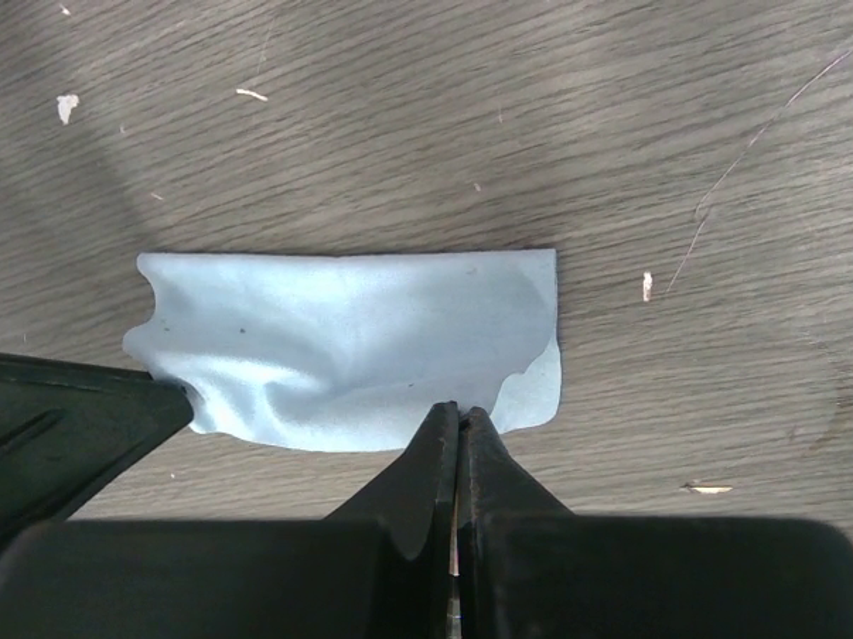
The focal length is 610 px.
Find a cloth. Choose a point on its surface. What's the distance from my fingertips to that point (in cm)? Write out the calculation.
Where the fingertips would meet: at (455, 421), depth ≈ 14.9 cm
Cloth: at (314, 347), depth ≈ 19.6 cm
Ahead = object depth − fingertip depth = 19.6 − 14.9 = 4.7 cm
Right of the fingertips ≈ -4.6 cm
Down from the fingertips ≈ -1.8 cm
Distance = √(ahead² + right² + down²) = √(4.7² + (-4.6)² + (-1.8)²) = 6.8 cm
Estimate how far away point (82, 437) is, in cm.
16.6
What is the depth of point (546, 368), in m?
0.183
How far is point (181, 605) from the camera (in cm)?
3.1
